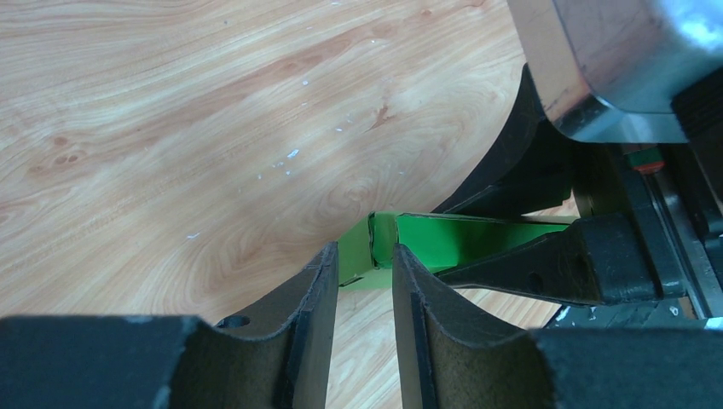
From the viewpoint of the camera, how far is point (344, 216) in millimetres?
245

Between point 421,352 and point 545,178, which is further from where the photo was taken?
point 545,178

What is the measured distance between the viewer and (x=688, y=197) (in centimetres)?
8.8

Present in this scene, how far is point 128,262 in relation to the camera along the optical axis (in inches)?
7.73

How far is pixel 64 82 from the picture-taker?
0.204 metres

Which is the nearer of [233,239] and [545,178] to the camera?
[545,178]

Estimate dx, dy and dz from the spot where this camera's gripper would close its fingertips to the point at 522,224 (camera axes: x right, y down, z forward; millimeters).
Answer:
(74, -10, 23)

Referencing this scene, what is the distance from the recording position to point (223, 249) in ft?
0.705

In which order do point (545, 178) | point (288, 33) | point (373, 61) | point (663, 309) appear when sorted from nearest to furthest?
point (545, 178) < point (288, 33) < point (373, 61) < point (663, 309)

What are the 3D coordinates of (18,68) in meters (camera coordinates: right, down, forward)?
(-0.189, -0.075, 0.198)

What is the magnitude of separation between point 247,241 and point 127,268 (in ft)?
0.208

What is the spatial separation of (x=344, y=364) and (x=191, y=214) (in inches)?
5.02

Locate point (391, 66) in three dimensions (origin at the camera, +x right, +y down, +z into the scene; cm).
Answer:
(1.8, -11.0, 28.6)

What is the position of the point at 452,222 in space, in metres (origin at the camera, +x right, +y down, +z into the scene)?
(0.037, 0.007, 0.163)

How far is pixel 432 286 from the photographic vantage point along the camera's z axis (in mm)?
99

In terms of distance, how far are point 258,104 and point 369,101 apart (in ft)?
0.261

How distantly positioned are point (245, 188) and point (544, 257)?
0.565 ft

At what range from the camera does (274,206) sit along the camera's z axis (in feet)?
0.756

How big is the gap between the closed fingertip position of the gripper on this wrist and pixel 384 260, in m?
0.013

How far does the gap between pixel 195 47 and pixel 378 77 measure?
126mm

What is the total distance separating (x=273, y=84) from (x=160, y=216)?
0.111 m

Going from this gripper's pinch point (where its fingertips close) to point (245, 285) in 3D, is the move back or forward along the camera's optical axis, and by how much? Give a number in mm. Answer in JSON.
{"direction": "forward", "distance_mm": 65}

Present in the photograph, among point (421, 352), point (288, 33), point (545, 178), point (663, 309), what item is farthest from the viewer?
point (663, 309)

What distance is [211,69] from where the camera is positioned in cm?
23.5

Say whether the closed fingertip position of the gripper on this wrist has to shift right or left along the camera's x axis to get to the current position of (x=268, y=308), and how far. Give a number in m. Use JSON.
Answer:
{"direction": "left", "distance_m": 0.020}

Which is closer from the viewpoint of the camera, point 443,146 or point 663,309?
point 443,146

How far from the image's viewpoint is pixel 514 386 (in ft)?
0.121
